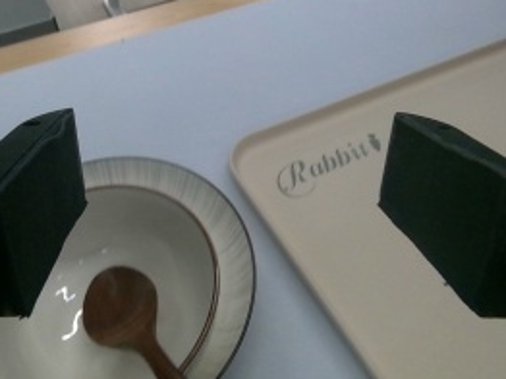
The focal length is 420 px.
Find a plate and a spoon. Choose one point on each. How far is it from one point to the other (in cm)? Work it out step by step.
Plate: at (161, 225), depth: about 23.3 cm
Spoon: at (120, 296), depth: about 22.3 cm
Offset across the image: about 4.2 cm
Depth offset = 23.3 - 22.3 = 1.0 cm
Distance = sqrt(offset across the image^2 + depth offset^2) = sqrt(4.2^2 + 1.0^2) = 4.3 cm
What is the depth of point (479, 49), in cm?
41.7
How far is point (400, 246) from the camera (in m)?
0.280
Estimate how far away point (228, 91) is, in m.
0.411
